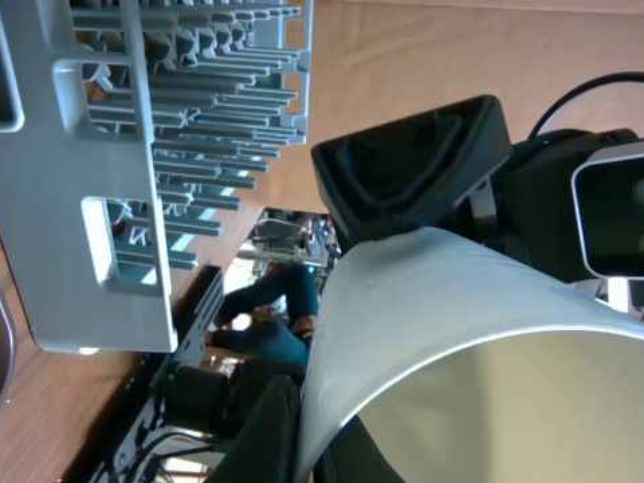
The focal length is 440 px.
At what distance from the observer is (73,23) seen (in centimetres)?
19.8

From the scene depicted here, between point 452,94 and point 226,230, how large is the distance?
49.7 cm

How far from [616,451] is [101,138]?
0.768 feet

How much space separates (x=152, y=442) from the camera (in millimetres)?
427

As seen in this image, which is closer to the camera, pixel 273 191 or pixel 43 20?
pixel 43 20

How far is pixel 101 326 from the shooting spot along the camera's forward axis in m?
0.276

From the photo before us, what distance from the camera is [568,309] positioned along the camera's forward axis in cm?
6.4

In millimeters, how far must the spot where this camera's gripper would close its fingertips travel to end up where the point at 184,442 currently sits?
428

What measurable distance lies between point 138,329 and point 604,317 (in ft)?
0.880

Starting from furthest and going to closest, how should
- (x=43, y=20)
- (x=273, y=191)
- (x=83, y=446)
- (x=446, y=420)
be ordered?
(x=273, y=191)
(x=83, y=446)
(x=43, y=20)
(x=446, y=420)

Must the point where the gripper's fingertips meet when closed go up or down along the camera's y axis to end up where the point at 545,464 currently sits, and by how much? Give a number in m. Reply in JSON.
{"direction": "down", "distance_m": 0.018}

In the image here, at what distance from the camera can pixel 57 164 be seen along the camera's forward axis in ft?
0.735

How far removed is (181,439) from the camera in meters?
0.453

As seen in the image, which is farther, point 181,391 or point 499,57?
point 499,57

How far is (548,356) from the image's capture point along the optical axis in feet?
0.333

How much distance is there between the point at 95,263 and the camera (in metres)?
0.253

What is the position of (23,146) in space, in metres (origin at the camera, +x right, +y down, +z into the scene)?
(-0.158, -0.050, 0.220)

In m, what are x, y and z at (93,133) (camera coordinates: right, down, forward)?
(-0.119, -0.056, 0.218)

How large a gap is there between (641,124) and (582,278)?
844mm

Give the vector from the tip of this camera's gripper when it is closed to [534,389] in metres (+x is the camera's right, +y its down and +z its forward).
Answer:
(0.057, 0.001, 0.011)

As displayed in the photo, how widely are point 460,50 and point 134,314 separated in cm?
76.0

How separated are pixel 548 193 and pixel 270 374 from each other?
1.075 feet

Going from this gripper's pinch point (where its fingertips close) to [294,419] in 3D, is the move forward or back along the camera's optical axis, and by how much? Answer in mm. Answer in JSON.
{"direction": "back", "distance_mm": 18}

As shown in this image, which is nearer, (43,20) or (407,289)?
(407,289)

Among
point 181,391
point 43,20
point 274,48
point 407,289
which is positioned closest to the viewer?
point 407,289

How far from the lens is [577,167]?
152 mm

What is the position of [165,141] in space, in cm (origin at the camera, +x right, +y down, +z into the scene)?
(-15.4, -9.8, 41.9)
